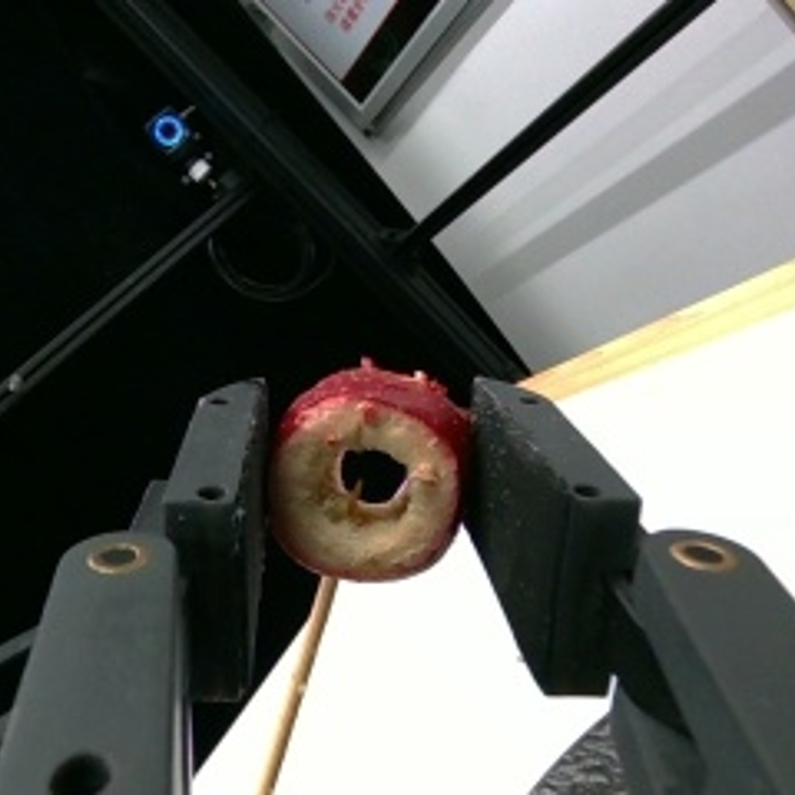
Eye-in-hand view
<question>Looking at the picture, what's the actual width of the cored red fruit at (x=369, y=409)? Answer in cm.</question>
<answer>2.3</answer>
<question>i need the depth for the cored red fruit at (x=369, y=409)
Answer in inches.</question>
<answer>3.2</answer>
